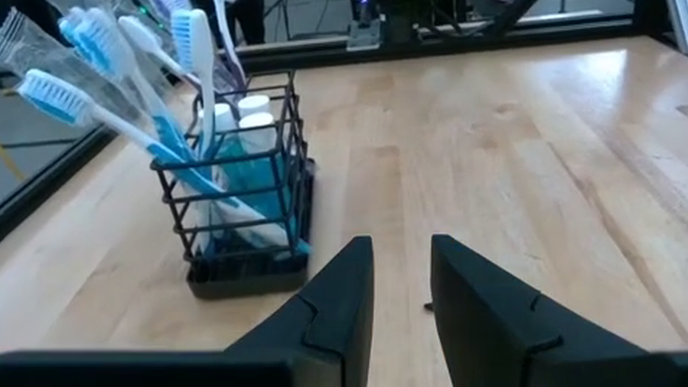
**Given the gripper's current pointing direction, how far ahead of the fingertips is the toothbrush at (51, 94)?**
~13.2 cm

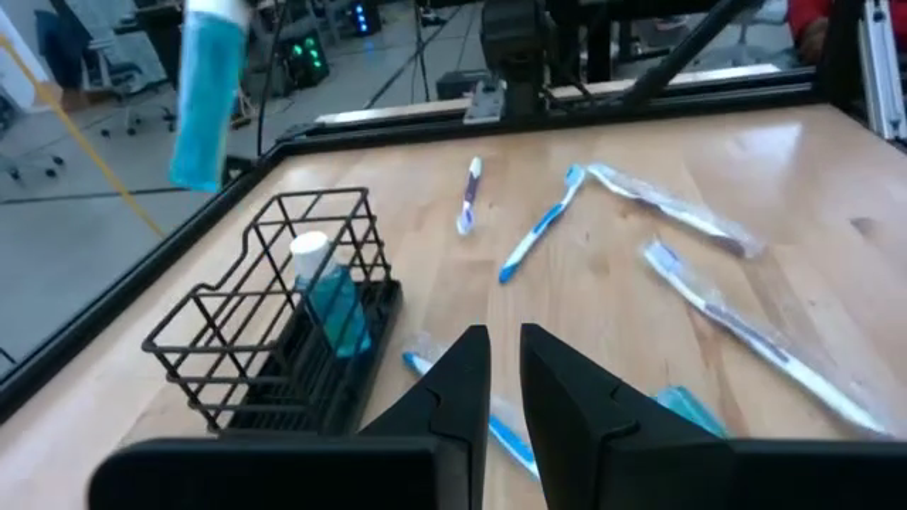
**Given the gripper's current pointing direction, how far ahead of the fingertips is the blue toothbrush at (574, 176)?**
~38.3 cm

